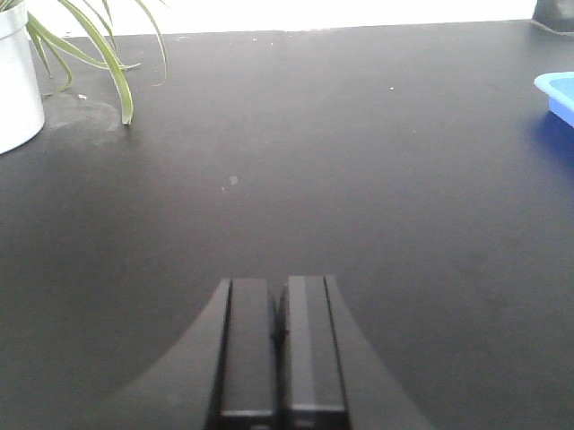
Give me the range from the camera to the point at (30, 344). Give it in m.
0.270 m
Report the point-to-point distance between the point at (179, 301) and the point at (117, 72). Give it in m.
0.319 m
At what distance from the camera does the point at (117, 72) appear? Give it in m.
0.502 m
